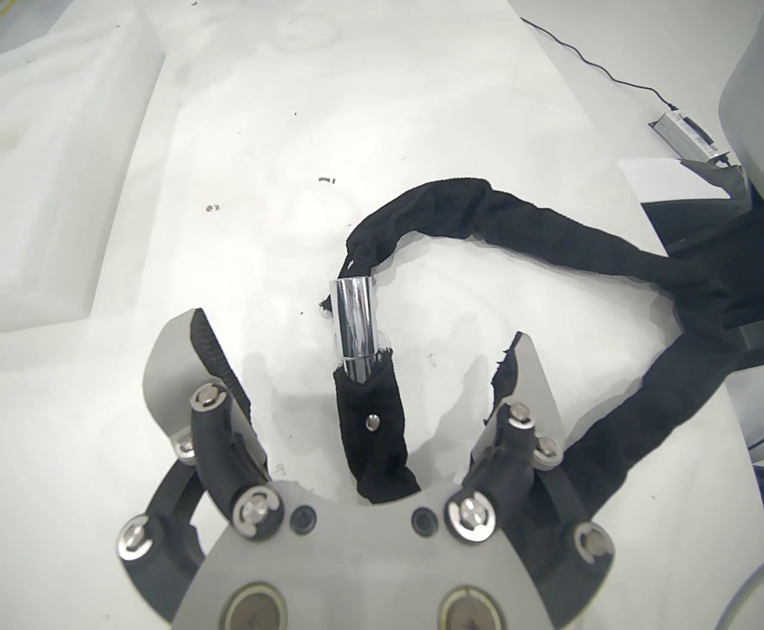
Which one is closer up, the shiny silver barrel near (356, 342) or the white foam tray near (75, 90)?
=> The shiny silver barrel
